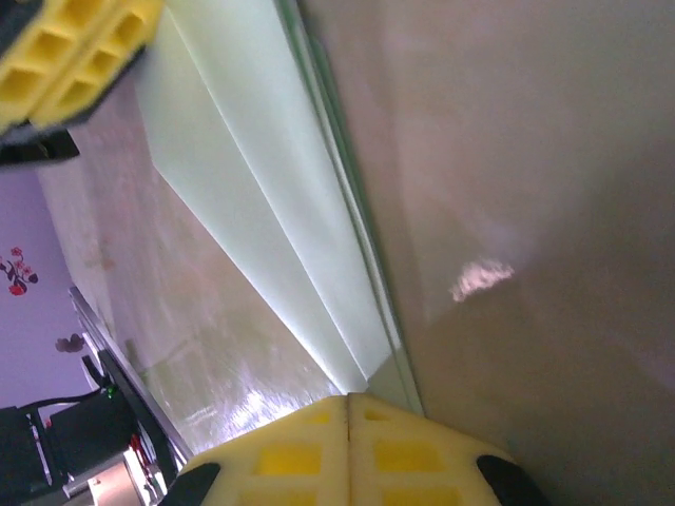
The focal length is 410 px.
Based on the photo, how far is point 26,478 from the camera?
32.1 centimetres

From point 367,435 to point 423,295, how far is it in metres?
0.027

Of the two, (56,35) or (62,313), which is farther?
(62,313)

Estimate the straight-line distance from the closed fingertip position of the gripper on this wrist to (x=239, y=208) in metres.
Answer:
0.059

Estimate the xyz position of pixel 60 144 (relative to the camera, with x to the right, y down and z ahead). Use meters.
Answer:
(-0.099, -0.039, 0.144)

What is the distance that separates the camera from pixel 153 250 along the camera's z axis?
0.623 feet

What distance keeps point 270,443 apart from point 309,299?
0.034 meters

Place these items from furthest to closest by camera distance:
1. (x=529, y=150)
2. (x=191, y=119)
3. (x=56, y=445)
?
1. (x=56, y=445)
2. (x=191, y=119)
3. (x=529, y=150)

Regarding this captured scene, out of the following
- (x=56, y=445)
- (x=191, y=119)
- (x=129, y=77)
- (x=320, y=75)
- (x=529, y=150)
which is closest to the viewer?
(x=529, y=150)

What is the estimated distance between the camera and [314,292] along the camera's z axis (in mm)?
94

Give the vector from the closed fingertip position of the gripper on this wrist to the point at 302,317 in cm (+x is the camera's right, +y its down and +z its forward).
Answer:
(-1.1, -2.1, 0.9)

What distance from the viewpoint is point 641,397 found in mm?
47

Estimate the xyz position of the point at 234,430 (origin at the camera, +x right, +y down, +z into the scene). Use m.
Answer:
(-0.045, 0.076, 0.175)

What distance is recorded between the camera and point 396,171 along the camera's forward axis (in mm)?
66

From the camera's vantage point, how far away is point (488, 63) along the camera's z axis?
50 millimetres

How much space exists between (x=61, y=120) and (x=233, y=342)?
0.086 meters

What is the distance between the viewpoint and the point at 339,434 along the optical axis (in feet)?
0.235

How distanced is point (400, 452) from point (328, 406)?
0.73 inches

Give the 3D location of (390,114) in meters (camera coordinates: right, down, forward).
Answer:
(0.008, -0.022, 0.063)

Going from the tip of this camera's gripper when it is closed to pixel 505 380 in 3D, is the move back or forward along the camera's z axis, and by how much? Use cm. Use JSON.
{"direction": "back", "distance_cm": 3.2}

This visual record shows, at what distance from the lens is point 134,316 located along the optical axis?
0.905ft

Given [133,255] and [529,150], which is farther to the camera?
[133,255]

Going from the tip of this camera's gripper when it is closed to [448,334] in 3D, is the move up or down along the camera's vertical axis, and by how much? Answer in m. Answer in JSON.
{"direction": "up", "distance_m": 0.023}

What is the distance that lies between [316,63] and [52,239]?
0.665m

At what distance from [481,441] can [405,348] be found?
20 mm

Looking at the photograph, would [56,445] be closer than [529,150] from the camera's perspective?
No

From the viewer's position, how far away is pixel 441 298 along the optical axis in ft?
0.217
